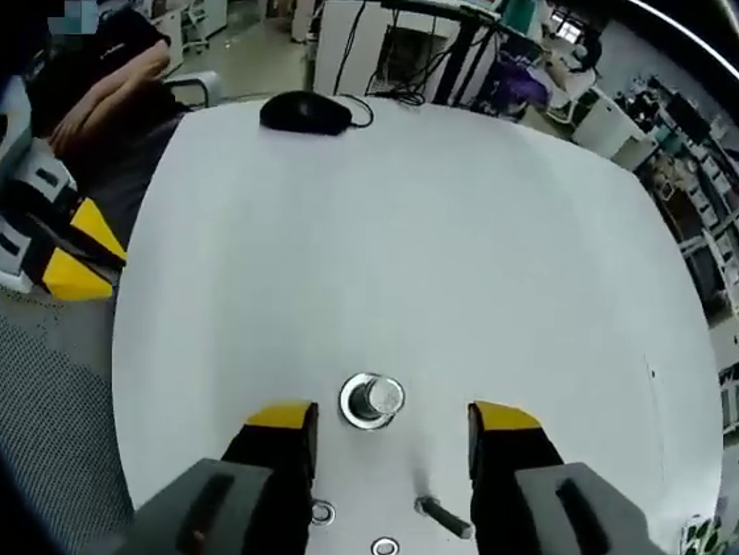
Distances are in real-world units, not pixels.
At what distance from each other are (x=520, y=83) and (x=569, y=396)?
194.6 cm

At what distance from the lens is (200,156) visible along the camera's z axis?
252 mm

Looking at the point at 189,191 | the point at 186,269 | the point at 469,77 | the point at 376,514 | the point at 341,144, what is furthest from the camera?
the point at 469,77

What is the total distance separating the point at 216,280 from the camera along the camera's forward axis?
19.3 centimetres

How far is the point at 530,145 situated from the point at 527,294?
1.036 ft

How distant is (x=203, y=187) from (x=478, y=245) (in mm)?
277

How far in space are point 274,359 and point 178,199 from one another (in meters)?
0.19

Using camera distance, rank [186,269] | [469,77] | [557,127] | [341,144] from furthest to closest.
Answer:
1. [557,127]
2. [469,77]
3. [341,144]
4. [186,269]

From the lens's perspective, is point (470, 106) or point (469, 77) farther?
point (470, 106)

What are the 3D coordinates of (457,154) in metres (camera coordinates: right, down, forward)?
(0.110, -0.156, 0.315)

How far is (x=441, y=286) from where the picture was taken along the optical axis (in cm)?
22.2

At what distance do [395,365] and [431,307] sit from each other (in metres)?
0.06

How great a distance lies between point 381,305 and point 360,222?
7.8cm

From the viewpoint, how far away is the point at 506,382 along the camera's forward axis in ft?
0.62

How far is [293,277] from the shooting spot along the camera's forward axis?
20.4 cm

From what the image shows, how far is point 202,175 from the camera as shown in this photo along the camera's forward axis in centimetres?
23.9

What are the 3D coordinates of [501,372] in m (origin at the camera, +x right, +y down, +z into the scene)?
(0.104, 0.075, 0.194)

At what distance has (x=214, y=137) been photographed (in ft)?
0.88

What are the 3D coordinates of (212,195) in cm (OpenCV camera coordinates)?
(-15.1, -7.9, 22.9)

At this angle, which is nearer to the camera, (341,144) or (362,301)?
(362,301)

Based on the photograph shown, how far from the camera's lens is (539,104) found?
4.521 feet

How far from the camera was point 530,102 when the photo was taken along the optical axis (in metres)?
1.38

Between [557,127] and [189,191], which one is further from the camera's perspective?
[557,127]
